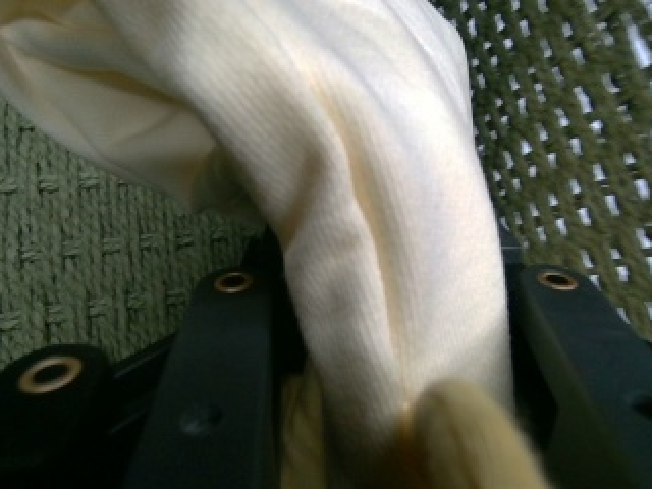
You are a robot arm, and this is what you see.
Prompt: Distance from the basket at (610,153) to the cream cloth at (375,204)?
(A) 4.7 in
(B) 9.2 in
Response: (A)

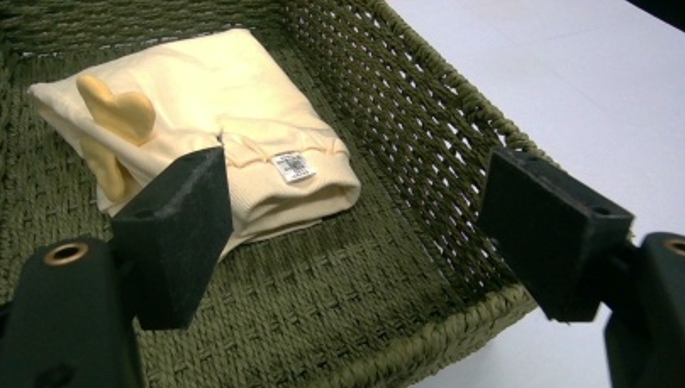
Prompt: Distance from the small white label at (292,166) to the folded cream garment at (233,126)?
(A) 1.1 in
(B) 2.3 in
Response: (B)

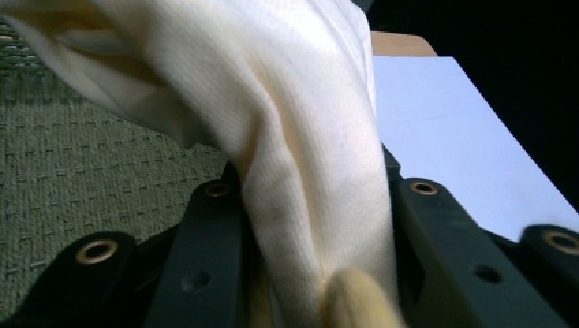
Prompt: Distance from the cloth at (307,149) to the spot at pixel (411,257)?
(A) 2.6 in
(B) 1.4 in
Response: (B)

